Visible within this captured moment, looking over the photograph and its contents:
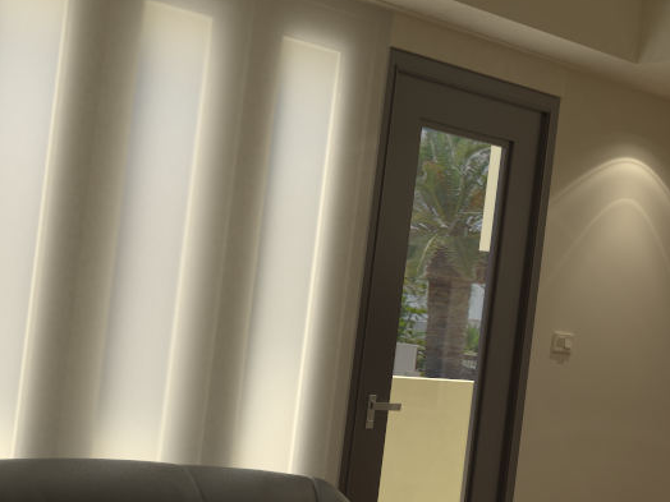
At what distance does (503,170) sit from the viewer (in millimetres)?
4830

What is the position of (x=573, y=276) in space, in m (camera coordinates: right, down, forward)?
(1.04, 0.11, 5.09)

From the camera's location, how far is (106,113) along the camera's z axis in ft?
11.7

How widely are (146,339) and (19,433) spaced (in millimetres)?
522

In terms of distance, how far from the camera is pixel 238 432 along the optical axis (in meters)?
3.93

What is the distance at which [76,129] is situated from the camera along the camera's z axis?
3488mm

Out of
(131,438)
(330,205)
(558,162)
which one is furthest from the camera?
(558,162)

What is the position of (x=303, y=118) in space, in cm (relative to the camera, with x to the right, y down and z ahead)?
(-11, -47, 406)

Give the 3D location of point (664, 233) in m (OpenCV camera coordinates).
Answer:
(1.54, -0.08, 5.50)

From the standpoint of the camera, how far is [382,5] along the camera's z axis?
4260 millimetres

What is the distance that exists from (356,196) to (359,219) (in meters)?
0.09

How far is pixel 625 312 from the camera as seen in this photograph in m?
5.35

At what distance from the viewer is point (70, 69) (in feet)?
11.4

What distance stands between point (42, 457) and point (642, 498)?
10.4 feet

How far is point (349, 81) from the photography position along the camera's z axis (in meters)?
4.20

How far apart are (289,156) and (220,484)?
1.20 m

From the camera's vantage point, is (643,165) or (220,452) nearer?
(220,452)

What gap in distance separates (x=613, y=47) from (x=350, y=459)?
196 centimetres

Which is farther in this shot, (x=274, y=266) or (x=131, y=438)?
(x=274, y=266)

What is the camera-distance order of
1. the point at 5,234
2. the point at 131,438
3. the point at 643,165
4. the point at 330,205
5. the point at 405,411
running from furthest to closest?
the point at 643,165 → the point at 405,411 → the point at 330,205 → the point at 131,438 → the point at 5,234

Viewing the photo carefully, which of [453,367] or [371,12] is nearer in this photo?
[371,12]

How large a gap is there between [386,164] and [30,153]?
1.48 meters

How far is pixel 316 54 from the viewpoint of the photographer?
4091mm
